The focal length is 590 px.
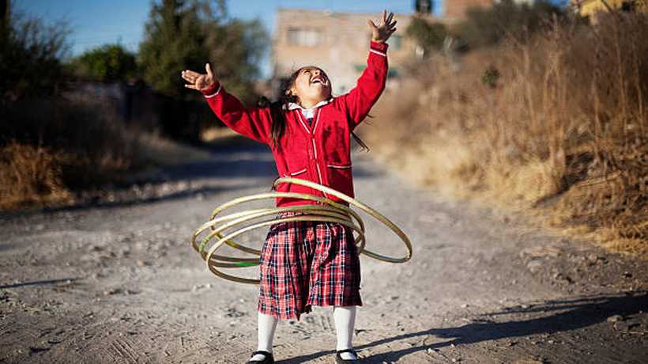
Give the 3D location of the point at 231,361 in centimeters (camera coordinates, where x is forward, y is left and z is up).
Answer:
(331, 52, -100)

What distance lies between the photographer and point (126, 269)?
545 cm

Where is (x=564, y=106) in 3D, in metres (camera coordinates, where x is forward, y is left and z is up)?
(7.29, -2.97, 0.93)

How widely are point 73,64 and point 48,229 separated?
186 inches

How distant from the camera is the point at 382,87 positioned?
10.6 ft

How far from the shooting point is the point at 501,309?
4.29 meters

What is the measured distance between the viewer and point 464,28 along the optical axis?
55.1 feet

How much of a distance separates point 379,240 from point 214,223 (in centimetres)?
388

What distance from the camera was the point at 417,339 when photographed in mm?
3666

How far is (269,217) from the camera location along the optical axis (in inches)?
287

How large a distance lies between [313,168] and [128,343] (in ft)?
5.15

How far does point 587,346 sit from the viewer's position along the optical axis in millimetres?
3457

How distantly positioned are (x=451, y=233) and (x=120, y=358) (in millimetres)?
4741

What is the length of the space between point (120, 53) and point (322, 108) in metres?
19.9

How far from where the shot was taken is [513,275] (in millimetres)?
5230

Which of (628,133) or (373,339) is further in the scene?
(628,133)

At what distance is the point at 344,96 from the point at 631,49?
162 inches

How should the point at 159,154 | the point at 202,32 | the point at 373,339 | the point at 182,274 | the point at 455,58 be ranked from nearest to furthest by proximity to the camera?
the point at 373,339, the point at 182,274, the point at 455,58, the point at 159,154, the point at 202,32

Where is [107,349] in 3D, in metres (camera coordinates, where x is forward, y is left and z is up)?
(3.46, 1.27, -0.98)

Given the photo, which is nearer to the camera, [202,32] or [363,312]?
[363,312]

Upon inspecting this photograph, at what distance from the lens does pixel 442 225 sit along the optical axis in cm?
772

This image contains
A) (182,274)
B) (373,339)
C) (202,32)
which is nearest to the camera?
(373,339)

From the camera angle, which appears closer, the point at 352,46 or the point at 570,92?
the point at 570,92
